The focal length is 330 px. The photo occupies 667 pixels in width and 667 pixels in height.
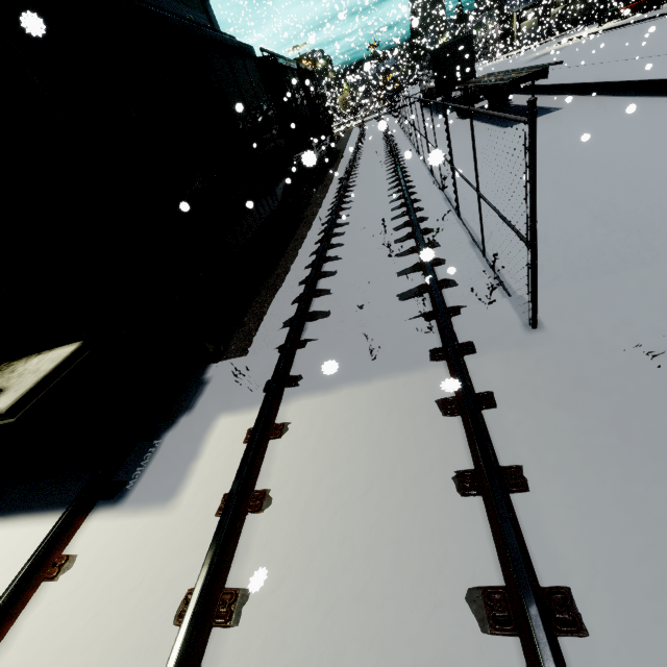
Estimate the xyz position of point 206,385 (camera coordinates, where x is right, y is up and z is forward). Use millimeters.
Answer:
(-1804, -735, 4750)

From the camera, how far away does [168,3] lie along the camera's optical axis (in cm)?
1625

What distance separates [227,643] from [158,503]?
5.13ft

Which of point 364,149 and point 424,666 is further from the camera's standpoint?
point 364,149

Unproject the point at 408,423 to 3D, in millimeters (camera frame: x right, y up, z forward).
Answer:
(685, -828, 3064)

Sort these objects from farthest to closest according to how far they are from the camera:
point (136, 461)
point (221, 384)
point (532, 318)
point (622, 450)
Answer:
point (221, 384)
point (136, 461)
point (532, 318)
point (622, 450)

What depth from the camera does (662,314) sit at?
3.11 metres

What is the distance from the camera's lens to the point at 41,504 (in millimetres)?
3873

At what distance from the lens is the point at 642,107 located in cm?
998

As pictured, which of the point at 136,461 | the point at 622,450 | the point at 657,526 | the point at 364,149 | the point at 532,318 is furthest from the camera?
the point at 364,149

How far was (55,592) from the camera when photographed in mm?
2887

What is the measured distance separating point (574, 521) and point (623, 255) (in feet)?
13.4

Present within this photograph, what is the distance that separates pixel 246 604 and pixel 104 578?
145 centimetres

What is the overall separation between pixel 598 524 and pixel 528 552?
0.45m

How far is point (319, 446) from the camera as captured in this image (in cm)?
321

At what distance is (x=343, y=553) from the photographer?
2.37m

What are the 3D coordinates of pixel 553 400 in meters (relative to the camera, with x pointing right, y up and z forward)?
(1.83, -0.56, 2.77)

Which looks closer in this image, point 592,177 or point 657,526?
point 657,526

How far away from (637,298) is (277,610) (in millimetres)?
4230

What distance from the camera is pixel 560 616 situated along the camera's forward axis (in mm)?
1740

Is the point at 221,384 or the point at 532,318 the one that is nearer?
the point at 532,318

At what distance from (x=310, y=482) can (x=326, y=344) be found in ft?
6.59

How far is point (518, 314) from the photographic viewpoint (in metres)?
3.76
